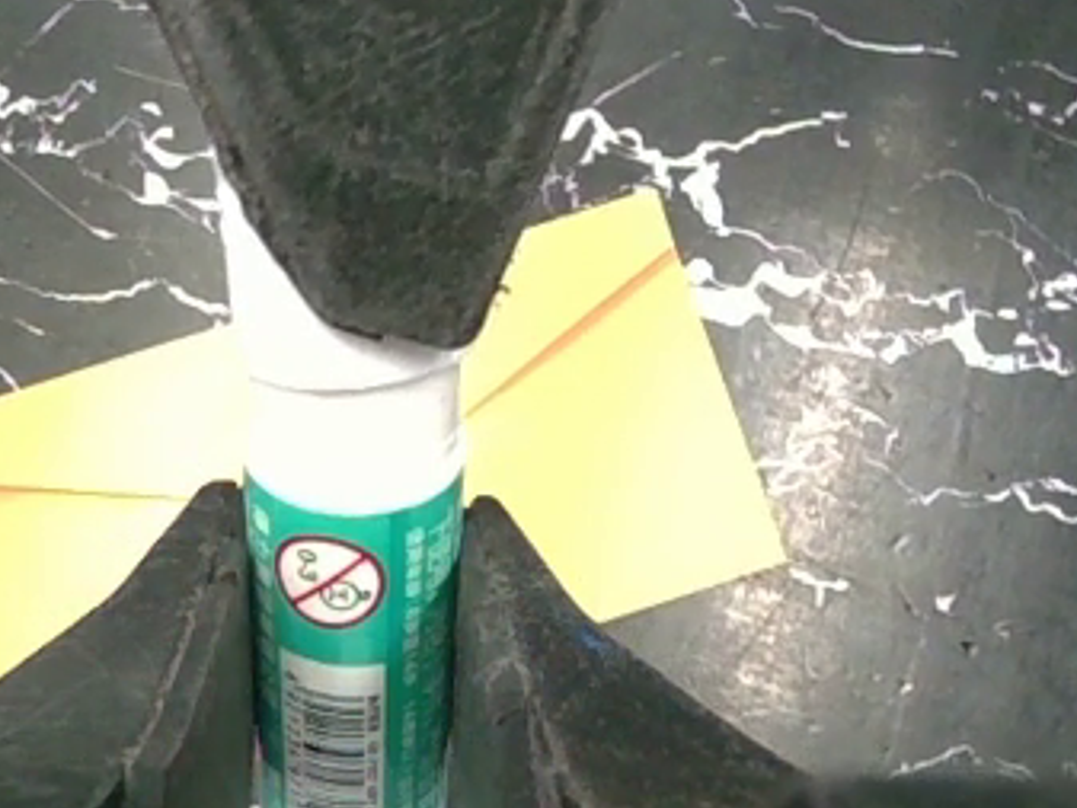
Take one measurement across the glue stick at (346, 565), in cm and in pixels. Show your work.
Real span: about 1.7 cm
Edge pixels: (255, 571), (456, 559)
Span in pixels = sqrt((456 - 255)^2 + (571 - 559)^2) = 201 px
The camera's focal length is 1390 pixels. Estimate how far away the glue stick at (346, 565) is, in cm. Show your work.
Distance from the camera = focal length * real span / span in pixels = 1390 * 1.7 / 201 = 11.8 cm
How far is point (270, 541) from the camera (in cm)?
11.8
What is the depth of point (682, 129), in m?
0.401
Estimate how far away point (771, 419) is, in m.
0.386
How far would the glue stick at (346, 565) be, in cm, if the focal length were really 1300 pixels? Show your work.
Distance from the camera = focal length * real span / span in pixels = 1300 * 1.7 / 201 = 11.0 cm
